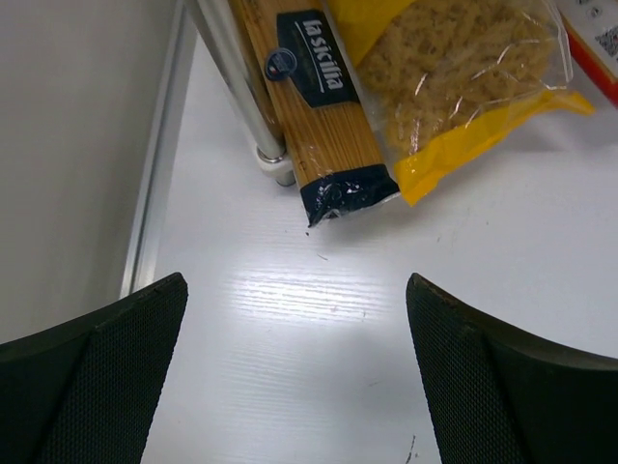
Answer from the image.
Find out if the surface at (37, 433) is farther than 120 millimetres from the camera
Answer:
nope
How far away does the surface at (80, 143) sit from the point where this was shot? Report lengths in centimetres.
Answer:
It's 42.8 centimetres away.
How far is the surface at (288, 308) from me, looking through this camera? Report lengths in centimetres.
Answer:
Depth: 37.1 centimetres.
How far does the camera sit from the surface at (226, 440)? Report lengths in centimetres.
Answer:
Around 34.9 centimetres.
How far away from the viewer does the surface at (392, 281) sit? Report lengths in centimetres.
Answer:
Depth: 36.7 centimetres.
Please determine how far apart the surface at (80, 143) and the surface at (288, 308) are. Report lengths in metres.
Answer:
About 0.303 metres, straight-line.
